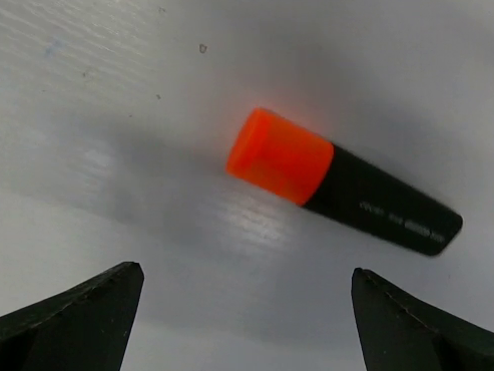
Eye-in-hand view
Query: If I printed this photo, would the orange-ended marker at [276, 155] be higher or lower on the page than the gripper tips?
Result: Higher.
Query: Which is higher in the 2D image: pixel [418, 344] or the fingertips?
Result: The fingertips.
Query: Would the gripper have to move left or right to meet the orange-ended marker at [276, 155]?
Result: right
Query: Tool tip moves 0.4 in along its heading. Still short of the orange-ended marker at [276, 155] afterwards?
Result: Yes.
